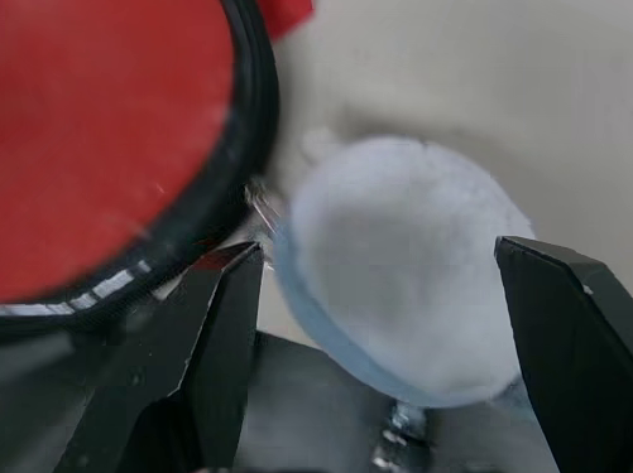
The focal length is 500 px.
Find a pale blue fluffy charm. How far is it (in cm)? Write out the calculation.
Pixel: (398, 274)
Edges: (386, 394), (414, 139)
Size in the image = sqrt((414 - 386)^2 + (394 - 139)^2) = 257 px
Physical size: about 6.9 cm
Depth = focal length * physical size / size in the image = 500 * 6.9 / 257 = 13.4 cm
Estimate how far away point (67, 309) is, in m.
0.180
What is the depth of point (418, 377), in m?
0.134
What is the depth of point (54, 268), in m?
0.182
